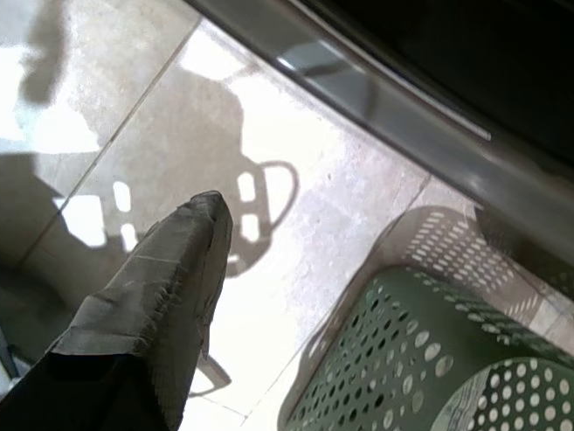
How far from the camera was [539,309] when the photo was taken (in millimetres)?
825

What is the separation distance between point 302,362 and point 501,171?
50.1 centimetres

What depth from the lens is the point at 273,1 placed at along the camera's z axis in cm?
35.8

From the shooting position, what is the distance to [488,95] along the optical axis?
11.82 inches

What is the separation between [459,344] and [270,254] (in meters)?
0.301

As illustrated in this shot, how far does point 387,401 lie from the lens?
553mm

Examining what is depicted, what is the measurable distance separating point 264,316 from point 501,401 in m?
0.342

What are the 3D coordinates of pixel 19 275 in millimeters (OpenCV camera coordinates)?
(-292, 68, 692)

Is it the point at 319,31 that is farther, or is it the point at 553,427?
the point at 553,427

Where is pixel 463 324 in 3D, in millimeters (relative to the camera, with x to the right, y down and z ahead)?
(174, 108, 537)

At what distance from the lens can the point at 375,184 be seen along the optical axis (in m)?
0.740

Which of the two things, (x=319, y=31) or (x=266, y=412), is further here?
(x=266, y=412)

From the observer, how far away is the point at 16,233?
67.9 centimetres

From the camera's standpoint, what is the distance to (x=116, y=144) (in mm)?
669

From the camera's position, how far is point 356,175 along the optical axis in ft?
2.396

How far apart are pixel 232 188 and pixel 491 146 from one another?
39.8 cm

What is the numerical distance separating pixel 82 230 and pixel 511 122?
1.736 ft

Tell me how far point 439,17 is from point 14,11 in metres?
0.478

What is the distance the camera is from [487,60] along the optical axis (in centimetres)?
30.1

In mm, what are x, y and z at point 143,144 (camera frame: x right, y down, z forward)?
(-156, -79, 674)
